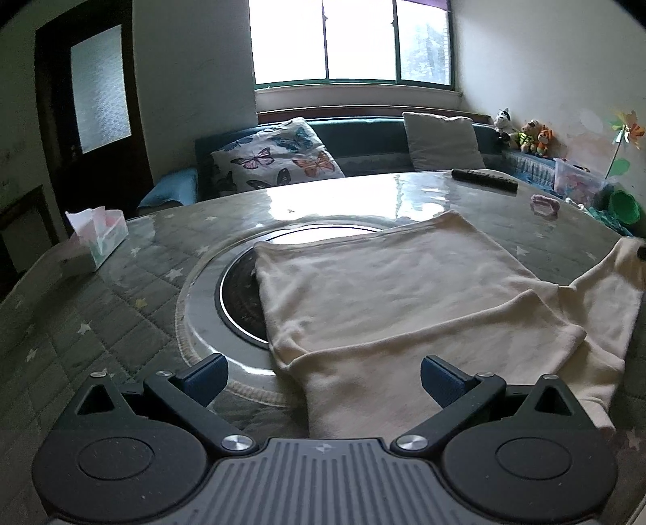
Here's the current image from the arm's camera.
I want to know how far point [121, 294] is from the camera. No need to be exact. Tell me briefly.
Point [121, 294] lies at roughly 31 centimeters from the camera.
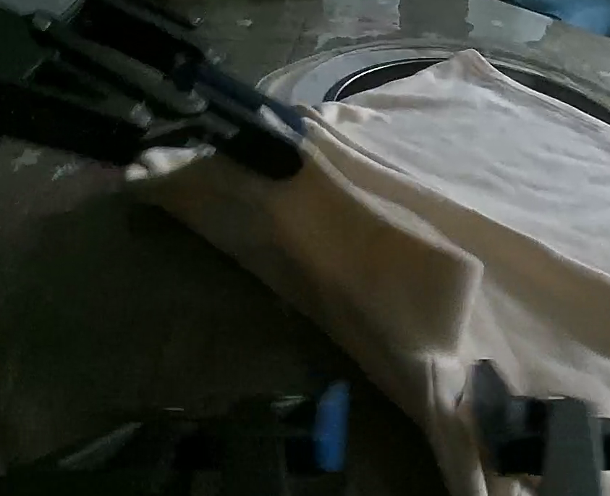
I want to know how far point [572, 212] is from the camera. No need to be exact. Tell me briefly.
Point [572, 212] lies at roughly 26 centimeters from the camera.
